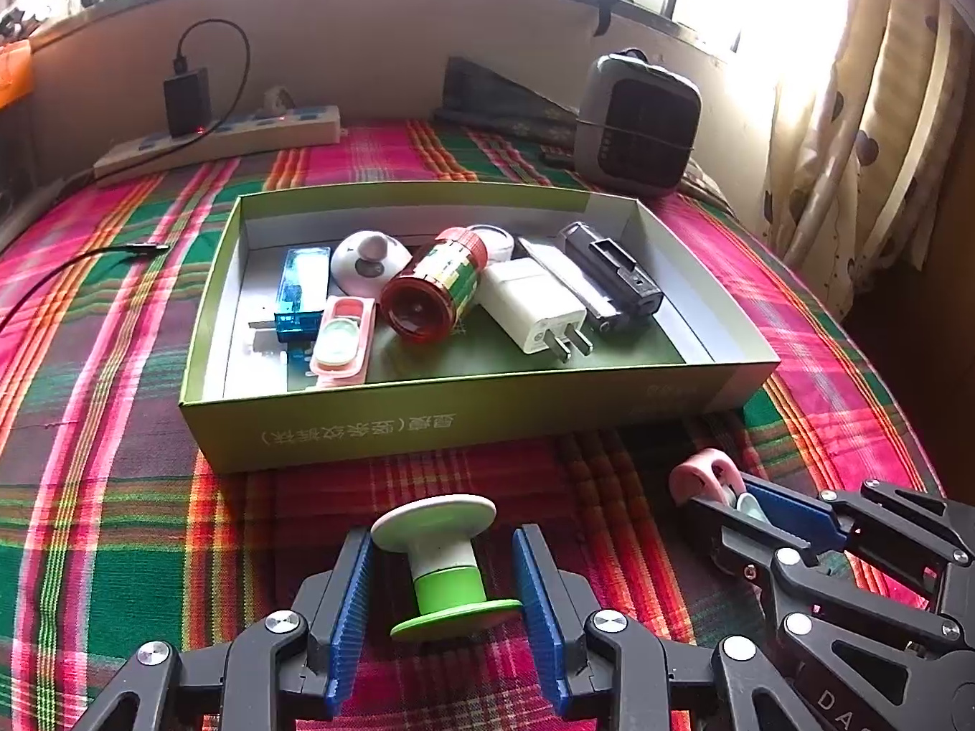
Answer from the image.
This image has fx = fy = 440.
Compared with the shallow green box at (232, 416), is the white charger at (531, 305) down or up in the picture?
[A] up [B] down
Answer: A
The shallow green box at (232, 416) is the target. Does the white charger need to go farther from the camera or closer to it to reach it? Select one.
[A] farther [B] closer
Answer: B
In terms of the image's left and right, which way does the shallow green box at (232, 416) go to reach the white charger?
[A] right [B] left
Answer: A
